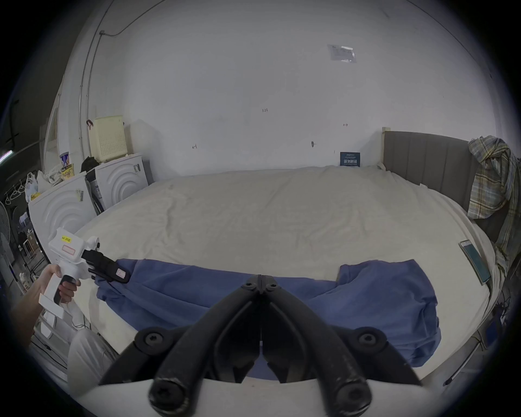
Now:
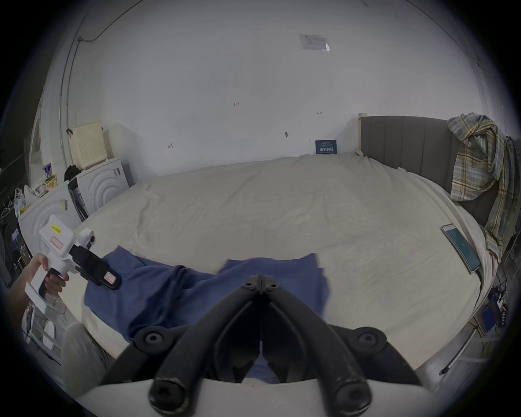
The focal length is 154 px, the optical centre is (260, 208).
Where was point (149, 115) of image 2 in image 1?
[174, 114]
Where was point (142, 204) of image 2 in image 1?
[167, 204]
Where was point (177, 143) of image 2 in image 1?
[202, 144]
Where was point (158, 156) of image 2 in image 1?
[180, 156]
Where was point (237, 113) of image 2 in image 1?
[265, 119]
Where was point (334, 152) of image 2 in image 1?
[358, 165]
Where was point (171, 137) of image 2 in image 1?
[196, 138]
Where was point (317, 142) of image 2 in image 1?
[341, 153]
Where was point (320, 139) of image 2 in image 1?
[345, 151]
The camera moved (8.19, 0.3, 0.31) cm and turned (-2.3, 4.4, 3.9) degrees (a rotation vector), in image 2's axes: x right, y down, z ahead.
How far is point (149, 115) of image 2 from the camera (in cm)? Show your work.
In image 1: (174, 114)
Lens distortion: too large to triangulate
Estimated depth ≈ 98.9 cm
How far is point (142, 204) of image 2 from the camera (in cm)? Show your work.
In image 1: (167, 204)
Lens distortion: too large to triangulate
Estimated depth ≈ 60.0 cm
